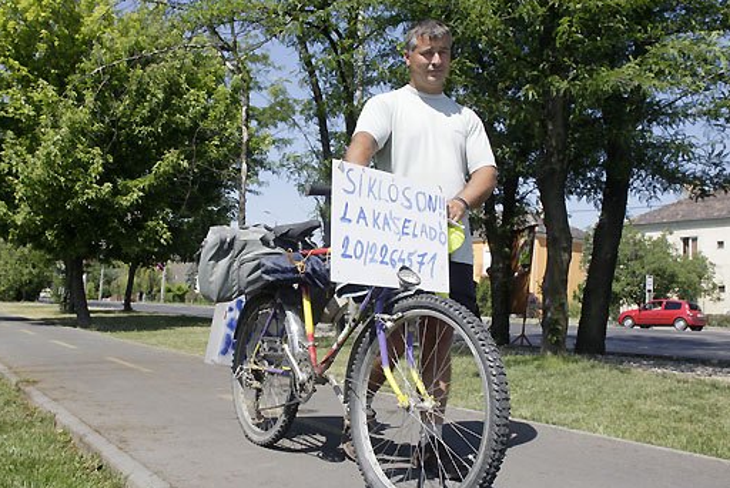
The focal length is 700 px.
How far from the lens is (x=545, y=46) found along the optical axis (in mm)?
10917

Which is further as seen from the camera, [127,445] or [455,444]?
[127,445]

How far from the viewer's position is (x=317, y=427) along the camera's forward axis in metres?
4.97

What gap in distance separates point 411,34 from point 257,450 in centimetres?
260

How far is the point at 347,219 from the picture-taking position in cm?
315

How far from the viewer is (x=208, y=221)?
25085mm

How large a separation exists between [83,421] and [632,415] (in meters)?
4.39

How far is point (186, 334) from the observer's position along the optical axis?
56.8ft

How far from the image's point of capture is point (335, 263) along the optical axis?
309 centimetres

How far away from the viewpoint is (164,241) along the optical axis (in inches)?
861

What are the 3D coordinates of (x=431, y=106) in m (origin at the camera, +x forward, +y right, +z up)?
(3.84, 0.36, 0.74)

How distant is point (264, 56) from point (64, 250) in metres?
11.0

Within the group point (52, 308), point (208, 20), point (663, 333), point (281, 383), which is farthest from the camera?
point (52, 308)

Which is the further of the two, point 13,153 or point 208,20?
point 13,153

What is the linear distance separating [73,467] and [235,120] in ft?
58.9

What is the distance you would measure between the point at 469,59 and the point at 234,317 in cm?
820

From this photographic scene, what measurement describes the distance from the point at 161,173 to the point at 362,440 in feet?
62.3

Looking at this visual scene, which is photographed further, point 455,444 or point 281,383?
point 281,383

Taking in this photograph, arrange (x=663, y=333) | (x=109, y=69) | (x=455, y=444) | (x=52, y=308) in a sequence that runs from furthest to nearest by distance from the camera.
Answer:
(x=52, y=308)
(x=663, y=333)
(x=109, y=69)
(x=455, y=444)

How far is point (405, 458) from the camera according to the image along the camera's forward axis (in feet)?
11.2

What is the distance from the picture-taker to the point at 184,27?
1485cm

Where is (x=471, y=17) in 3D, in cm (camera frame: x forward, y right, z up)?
(973, 144, 307)

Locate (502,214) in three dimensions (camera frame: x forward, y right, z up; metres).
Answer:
(17.00, 3.29, 0.69)
